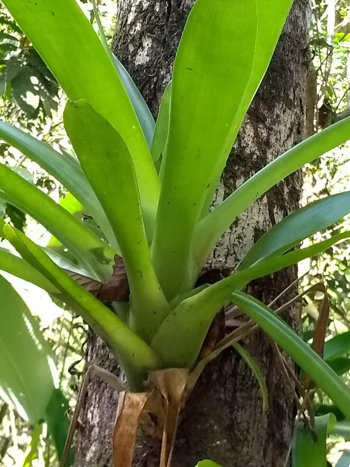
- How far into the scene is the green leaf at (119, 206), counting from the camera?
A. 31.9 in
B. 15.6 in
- A.
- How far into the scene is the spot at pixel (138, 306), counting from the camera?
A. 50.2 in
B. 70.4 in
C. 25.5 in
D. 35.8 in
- D.
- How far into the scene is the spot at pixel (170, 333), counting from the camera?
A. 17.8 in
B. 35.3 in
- B.
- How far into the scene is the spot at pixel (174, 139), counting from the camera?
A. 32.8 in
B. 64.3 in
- A.
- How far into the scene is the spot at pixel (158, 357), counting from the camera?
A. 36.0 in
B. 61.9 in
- A.
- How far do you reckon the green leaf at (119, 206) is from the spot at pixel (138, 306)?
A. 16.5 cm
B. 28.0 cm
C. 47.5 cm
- A.
